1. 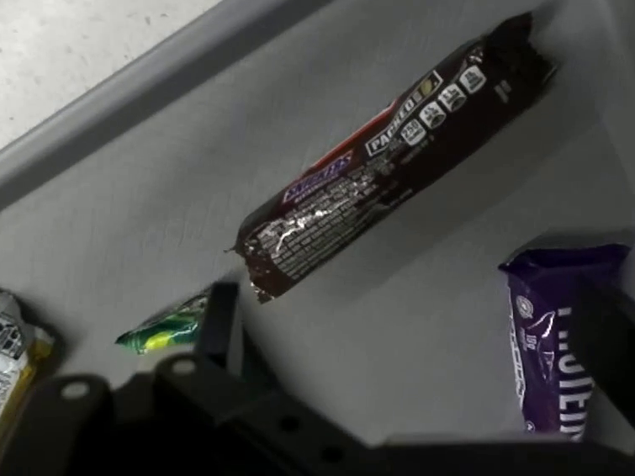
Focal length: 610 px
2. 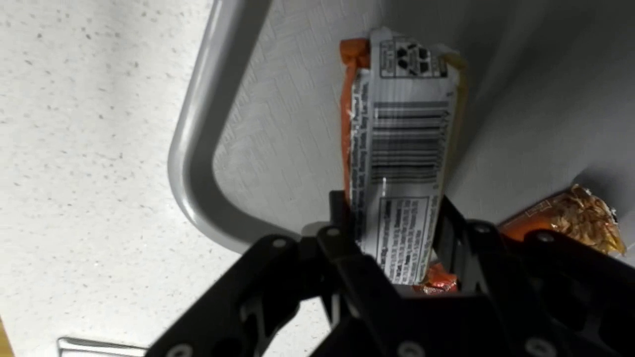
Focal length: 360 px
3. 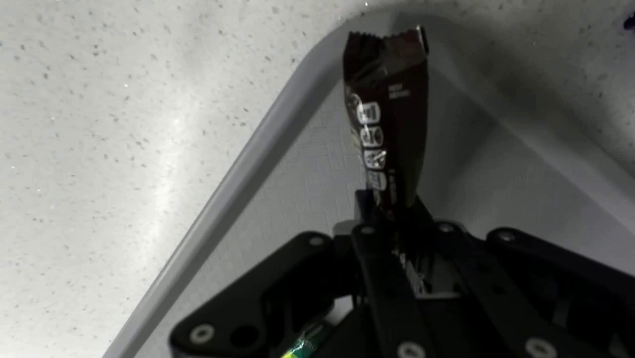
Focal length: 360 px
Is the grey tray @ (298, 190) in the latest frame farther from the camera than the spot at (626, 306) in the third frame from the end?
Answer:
Yes.
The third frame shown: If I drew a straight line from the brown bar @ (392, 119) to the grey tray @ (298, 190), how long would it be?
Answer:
Roughly 10 cm.
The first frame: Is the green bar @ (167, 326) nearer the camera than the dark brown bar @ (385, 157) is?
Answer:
No.
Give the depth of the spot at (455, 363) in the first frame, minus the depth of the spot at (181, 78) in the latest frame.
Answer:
9 cm.
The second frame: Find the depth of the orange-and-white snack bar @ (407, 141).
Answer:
Roughly 12 cm.
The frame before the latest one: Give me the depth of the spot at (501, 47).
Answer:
Roughly 17 cm.
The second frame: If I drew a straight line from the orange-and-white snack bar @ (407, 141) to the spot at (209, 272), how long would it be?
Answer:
Roughly 20 cm.
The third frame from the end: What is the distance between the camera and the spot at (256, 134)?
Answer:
Roughly 25 cm.
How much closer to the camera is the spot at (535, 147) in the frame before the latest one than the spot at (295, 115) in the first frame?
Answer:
4 cm.
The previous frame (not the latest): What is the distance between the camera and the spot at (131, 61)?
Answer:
Roughly 18 cm.
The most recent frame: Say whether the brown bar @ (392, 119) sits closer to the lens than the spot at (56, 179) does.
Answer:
Yes.
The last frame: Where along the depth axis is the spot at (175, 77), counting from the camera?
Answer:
Roughly 19 cm.
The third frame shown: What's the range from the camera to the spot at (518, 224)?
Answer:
Roughly 21 cm.
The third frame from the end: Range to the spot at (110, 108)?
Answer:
Roughly 23 cm.
